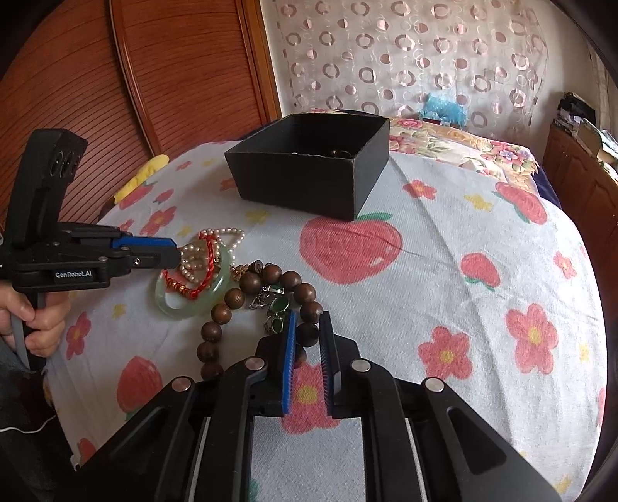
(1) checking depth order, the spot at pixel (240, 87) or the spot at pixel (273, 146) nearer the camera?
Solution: the spot at pixel (273, 146)
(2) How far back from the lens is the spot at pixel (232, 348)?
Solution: 134 mm
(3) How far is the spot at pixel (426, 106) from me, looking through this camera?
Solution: 1440 mm
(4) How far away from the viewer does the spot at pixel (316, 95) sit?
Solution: 1799 mm
